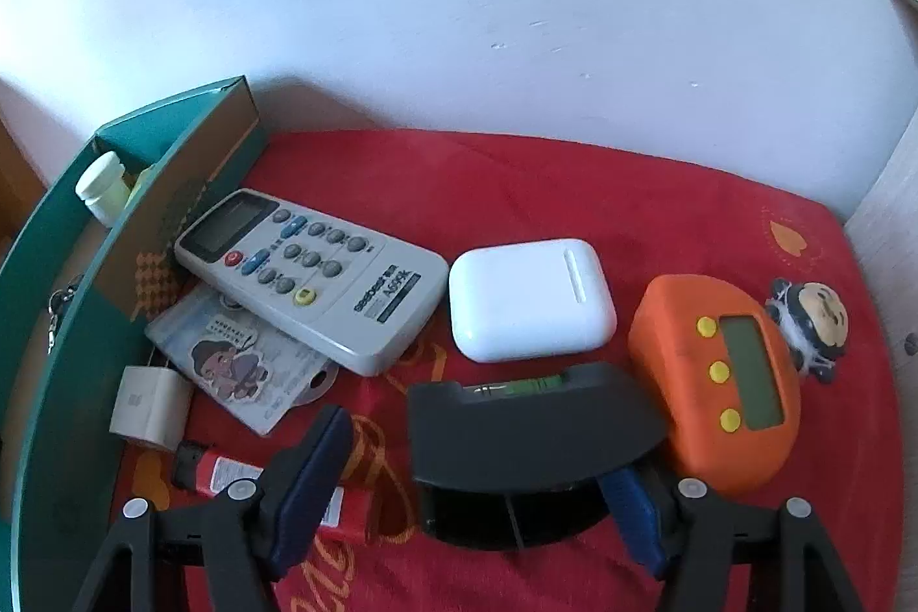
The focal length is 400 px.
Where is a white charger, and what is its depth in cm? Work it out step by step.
Position in the image: (538, 298)
Edge pixels: (451, 310), (608, 290)
Size in pixels = sqrt((608 - 451)^2 + (310 - 290)^2) = 158 px
Physical size ≈ 5.5 cm
Depth = focal length * physical size / size in pixels = 400 * 5.5 / 158 = 13.9 cm
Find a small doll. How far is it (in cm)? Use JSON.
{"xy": [808, 312], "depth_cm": 9.4}
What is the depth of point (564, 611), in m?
0.088
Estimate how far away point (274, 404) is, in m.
0.124
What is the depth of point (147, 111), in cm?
19.5
